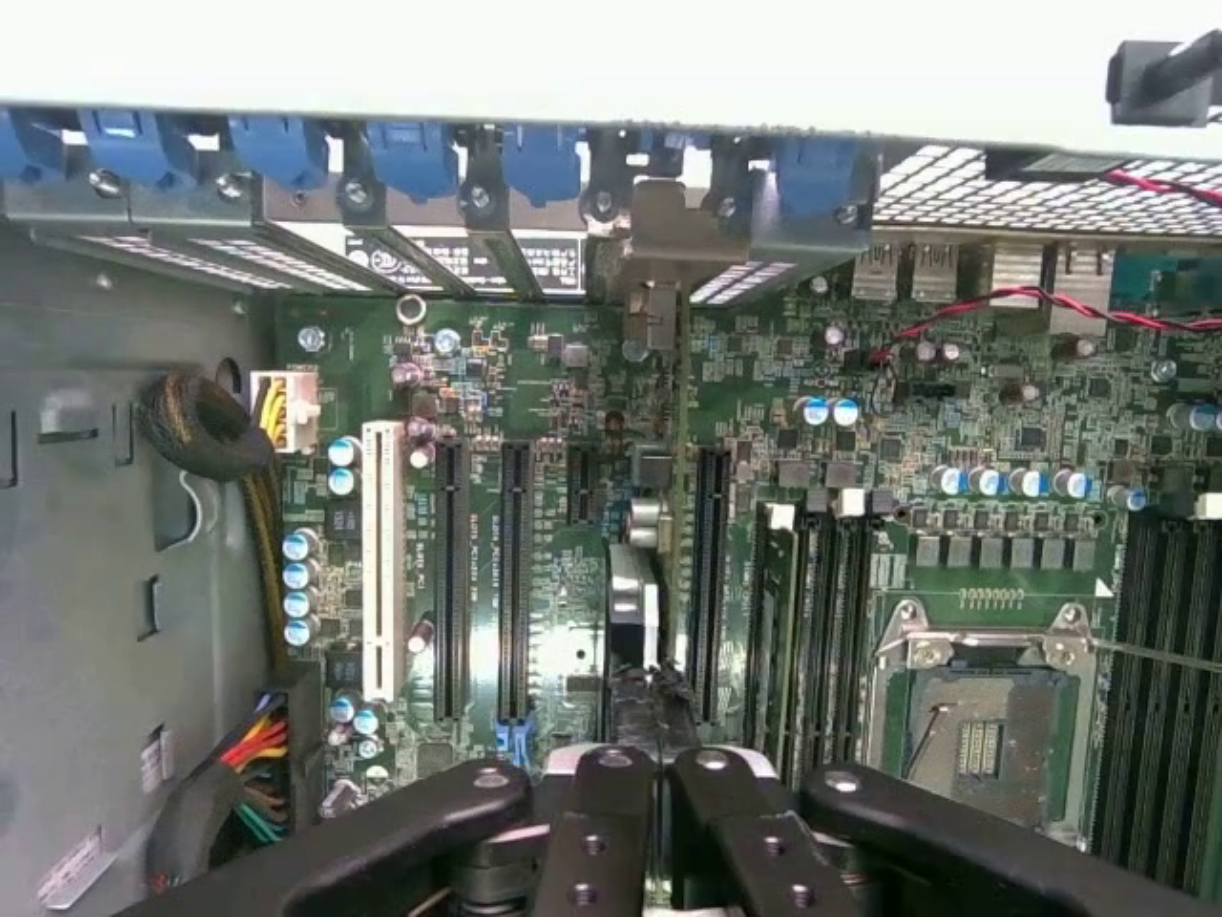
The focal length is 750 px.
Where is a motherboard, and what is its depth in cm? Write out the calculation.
Location: (854, 524)
Opposite edges: (285, 514), (1125, 569)
Size in pixels = sqrt((1125 - 285)**2 + (569 - 514)**2) = 842 px
Physical size ~ 27.4 cm
Distance = focal length * physical size / size in pixels = 750 * 27.4 / 842 = 24.4 cm
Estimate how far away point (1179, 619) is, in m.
0.25
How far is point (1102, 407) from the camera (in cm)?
24.1
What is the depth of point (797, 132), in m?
0.09
